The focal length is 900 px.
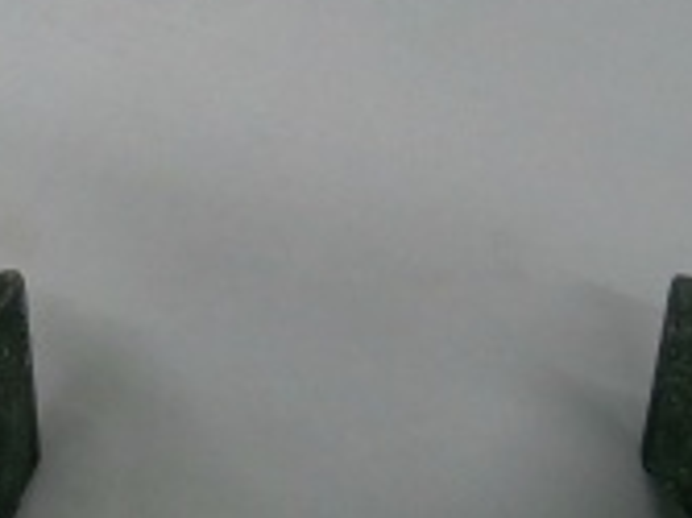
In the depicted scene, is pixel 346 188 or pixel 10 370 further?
pixel 346 188

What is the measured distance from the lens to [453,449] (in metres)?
0.119

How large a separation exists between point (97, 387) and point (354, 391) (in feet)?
0.111

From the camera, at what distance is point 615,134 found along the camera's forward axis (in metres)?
0.143

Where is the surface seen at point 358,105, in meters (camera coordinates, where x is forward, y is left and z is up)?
(0.139, -0.002, 0.023)

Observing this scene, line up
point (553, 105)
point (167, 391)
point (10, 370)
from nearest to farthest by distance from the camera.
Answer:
point (10, 370), point (167, 391), point (553, 105)

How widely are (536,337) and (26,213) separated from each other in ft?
0.241

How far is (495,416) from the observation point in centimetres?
12.1

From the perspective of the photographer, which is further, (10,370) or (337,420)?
(337,420)

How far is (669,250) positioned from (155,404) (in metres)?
0.077

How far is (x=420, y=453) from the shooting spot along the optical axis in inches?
4.63

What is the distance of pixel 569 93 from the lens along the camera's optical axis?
14.5cm

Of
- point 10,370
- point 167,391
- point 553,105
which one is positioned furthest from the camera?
point 553,105

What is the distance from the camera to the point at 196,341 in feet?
0.395

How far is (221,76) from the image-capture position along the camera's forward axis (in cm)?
13.9

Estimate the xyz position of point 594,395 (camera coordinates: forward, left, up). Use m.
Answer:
(0.125, -0.033, -0.019)

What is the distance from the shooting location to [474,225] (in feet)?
0.436

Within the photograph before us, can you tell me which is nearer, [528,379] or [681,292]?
[681,292]

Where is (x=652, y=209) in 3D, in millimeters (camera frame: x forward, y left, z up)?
(138, -45, 7)

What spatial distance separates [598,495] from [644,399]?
0.015 metres

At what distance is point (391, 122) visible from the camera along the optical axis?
0.139 m

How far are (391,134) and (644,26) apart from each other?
4.8 cm

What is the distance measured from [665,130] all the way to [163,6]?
0.263 feet
